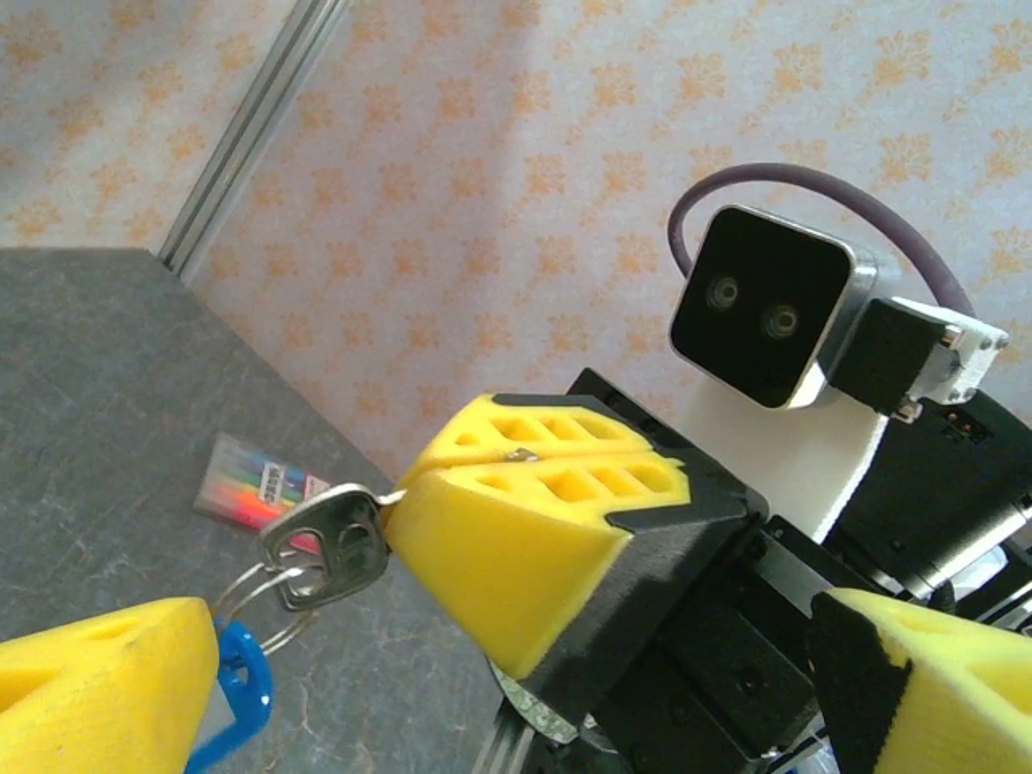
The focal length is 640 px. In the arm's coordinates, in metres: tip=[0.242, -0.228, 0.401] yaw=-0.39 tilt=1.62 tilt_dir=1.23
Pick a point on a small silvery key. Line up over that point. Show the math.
Small silvery key: pixel (331, 540)
Spot straight below the gripper: below the image
Error right in the image ≈ -0.028 m
Error up in the image ≈ 0.015 m
Image right, in the arm's axes = (cos(yaw), sin(yaw)) = (cos(-0.39), sin(-0.39)) = (0.925, -0.380)
Image up, in the arm's axes = (-sin(yaw), cos(yaw)) = (0.380, 0.925)
Move = error right × image right + error up × image up = -0.028 × (0.925, -0.380) + 0.015 × (0.380, 0.925) = (-0.020, 0.025) m
New position = tip + move = (0.242, -0.228) + (-0.020, 0.025) = (0.222, -0.203) m
Length of the move = √((-0.020)² + 0.025²) = 0.032 m
Already lined up (within 0.02 m)? 0.032 ≥ 0.02, so no
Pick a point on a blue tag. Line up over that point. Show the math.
Blue tag: pixel (239, 699)
Spot straight below the gripper: below the image
Error right in the image ≈ -0.025 m
Error up in the image ≈ 0.001 m
Image right, in the arm's axes = (cos(yaw), sin(yaw)) = (cos(-0.39), sin(-0.39)) = (0.925, -0.380)
Image up, in the arm's axes = (-sin(yaw), cos(yaw)) = (0.380, 0.925)
Move = error right × image right + error up × image up = -0.025 × (0.925, -0.380) + 0.001 × (0.380, 0.925) = (-0.023, 0.010) m
New position = tip + move = (0.242, -0.228) + (-0.023, 0.010) = (0.219, -0.218) m
Length of the move = √((-0.023)² + 0.010²) = 0.025 m
Already lined up (within 0.02 m)? 0.025 ≥ 0.02, so no
